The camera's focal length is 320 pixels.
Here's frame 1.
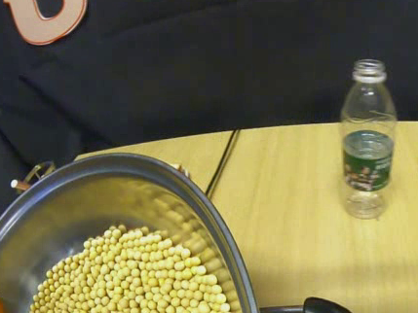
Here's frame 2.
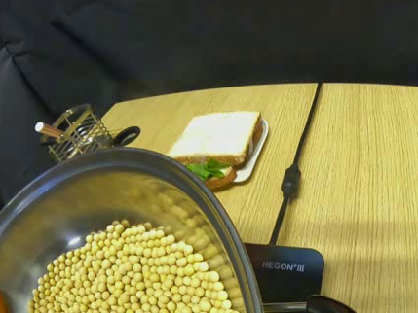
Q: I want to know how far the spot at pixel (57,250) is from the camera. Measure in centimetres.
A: 24.0 cm.
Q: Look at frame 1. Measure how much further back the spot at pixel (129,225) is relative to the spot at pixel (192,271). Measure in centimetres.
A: 4.3 cm.
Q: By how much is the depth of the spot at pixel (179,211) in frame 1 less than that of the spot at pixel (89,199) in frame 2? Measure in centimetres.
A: 3.6 cm.
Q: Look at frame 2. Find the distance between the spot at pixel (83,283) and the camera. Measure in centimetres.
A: 21.4 cm.
